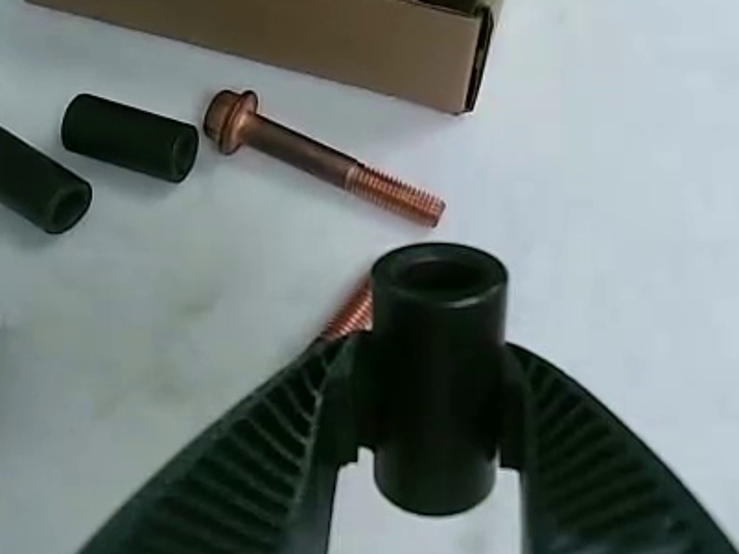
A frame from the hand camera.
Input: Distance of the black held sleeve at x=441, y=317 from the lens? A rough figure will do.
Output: ~0.12 meters
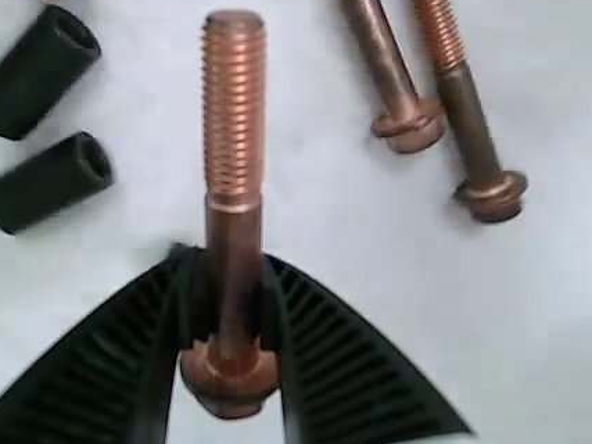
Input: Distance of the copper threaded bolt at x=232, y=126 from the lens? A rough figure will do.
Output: ~0.11 meters
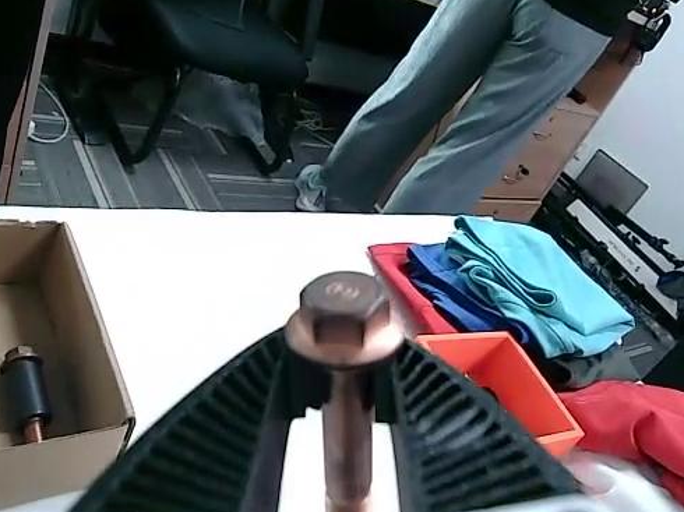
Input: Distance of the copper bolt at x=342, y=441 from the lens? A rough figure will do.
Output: ~0.13 meters
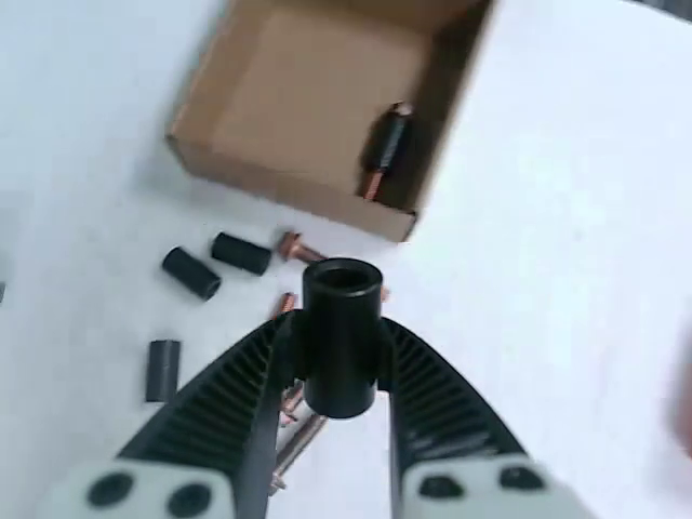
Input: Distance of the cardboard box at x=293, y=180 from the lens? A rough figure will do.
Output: ~0.27 meters
